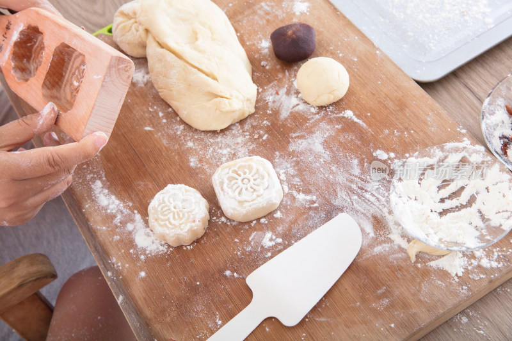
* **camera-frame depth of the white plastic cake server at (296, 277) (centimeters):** 41.9
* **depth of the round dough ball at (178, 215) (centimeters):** 44.0
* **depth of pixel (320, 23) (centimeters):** 54.0
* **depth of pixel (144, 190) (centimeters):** 47.7
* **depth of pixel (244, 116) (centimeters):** 49.3
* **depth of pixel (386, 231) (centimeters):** 44.5
